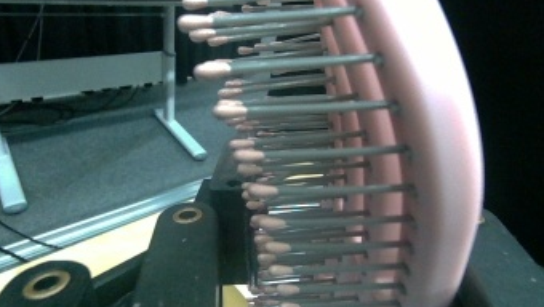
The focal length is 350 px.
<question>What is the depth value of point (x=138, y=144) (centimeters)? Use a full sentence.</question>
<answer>Point (x=138, y=144) sits 168 cm from the camera.</answer>
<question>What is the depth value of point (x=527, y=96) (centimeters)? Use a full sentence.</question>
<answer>Point (x=527, y=96) sits 90 cm from the camera.</answer>
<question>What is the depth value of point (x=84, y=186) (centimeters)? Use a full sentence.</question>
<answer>Point (x=84, y=186) sits 140 cm from the camera.</answer>
